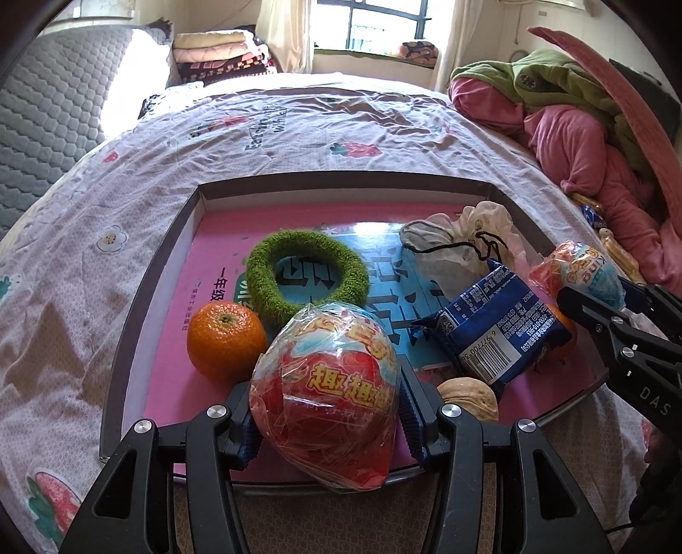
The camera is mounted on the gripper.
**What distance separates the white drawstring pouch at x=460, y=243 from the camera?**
Looks like 14.9 centimetres.

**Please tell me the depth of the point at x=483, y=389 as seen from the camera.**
It's about 9.4 centimetres away.

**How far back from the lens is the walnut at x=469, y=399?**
About 9.1 centimetres from the camera.

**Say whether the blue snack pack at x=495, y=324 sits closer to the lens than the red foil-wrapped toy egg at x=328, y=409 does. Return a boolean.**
False

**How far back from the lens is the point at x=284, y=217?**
I'd estimate 21.2 centimetres.

